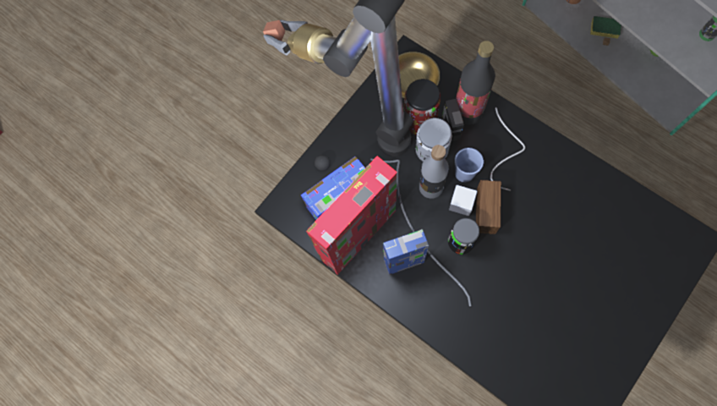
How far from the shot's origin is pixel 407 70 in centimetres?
157.4

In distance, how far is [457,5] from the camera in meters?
2.494

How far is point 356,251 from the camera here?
1414 millimetres

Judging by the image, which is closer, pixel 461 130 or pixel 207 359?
pixel 461 130

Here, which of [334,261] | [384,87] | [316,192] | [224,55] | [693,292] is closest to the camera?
[384,87]

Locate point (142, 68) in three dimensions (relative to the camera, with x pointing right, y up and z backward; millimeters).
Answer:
(-902, 559, -2475)

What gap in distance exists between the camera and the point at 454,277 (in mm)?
1402

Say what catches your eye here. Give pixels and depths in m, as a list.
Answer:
- box [405, 251]: 1.249 m
- jar [463, 236]: 1.322 m
- cube [275, 30]: 1.313 m

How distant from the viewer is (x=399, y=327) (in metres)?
2.105

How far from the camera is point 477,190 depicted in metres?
1.460

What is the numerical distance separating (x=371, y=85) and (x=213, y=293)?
1.049m

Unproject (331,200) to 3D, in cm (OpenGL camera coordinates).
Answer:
(-6.2, 0.5, -137.4)

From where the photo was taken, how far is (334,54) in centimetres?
115.8

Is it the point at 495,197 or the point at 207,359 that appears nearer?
the point at 495,197

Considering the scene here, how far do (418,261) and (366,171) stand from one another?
0.301 meters

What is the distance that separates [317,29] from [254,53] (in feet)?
4.363

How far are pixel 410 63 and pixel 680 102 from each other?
132.7 cm

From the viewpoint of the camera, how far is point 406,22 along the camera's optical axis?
2481 millimetres
